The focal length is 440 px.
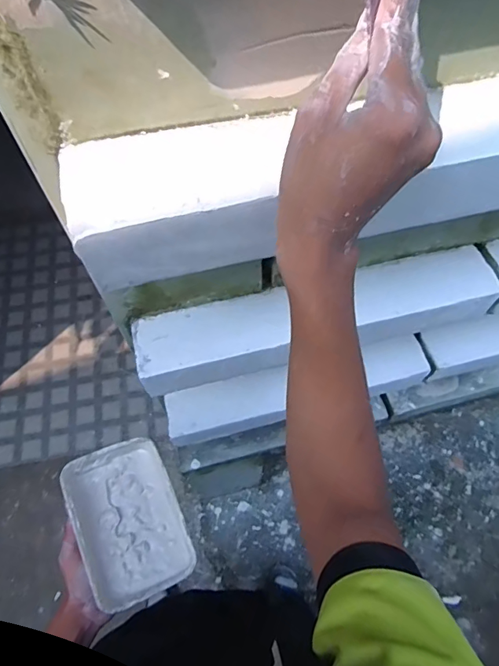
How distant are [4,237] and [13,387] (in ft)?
2.530

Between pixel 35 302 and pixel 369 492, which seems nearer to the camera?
pixel 369 492

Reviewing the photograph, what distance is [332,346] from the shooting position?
305mm

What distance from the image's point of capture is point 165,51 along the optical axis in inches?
12.60

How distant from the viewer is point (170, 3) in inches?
11.56

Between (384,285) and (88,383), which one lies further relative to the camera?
(88,383)

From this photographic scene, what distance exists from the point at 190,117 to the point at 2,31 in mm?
142

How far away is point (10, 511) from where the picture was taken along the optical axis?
1.490m

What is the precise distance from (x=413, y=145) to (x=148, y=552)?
499 millimetres

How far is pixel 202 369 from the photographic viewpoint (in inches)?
23.64

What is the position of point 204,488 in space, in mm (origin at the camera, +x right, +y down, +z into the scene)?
(-154, 534, 1504)

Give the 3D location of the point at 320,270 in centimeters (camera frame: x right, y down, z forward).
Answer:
(4.4, -3.9, 27.2)

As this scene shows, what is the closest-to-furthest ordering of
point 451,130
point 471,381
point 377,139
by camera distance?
1. point 377,139
2. point 451,130
3. point 471,381

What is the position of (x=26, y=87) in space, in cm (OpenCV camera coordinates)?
(-16.1, -17.7, 31.6)

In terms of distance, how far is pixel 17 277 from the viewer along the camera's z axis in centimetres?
205.5

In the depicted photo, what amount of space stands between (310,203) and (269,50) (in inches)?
6.79

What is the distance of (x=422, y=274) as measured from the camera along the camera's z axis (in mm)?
655

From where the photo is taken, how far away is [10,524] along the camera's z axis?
1.470 meters

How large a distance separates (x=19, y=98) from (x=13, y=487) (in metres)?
1.544

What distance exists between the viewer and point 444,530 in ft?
4.918

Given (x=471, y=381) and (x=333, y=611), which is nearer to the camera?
(x=333, y=611)

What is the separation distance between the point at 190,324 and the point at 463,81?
41.2 cm

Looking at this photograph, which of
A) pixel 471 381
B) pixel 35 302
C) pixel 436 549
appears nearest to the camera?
pixel 471 381
